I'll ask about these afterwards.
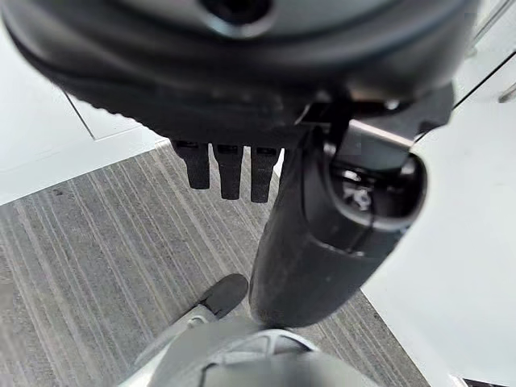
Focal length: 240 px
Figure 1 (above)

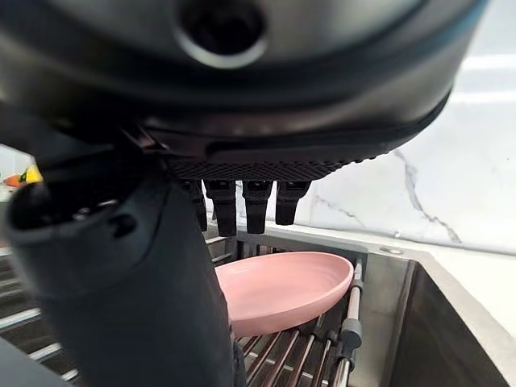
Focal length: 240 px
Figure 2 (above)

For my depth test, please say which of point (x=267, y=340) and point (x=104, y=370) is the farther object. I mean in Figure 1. point (x=104, y=370)
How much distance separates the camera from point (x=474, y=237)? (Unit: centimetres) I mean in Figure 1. 34.9
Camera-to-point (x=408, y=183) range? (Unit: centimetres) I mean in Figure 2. 43.2
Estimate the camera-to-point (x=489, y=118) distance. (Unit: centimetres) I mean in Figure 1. 26.9
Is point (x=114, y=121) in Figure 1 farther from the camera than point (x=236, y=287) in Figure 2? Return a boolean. true
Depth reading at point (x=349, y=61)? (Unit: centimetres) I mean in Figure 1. 4.6
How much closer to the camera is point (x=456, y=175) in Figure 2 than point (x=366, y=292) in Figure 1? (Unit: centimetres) 25.0
